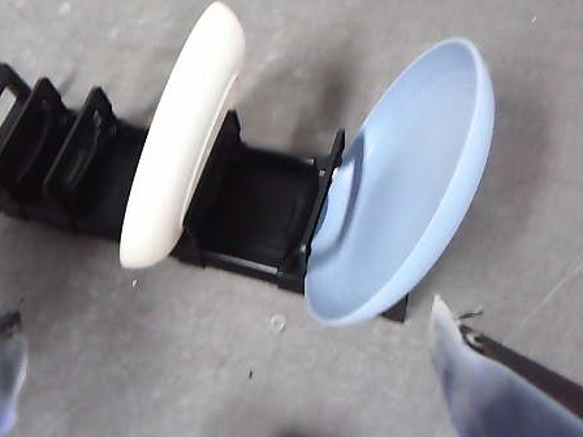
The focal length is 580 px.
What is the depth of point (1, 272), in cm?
53.5
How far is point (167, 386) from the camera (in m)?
0.454
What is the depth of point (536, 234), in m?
0.447
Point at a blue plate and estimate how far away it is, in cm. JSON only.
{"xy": [404, 185], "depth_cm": 40.9}
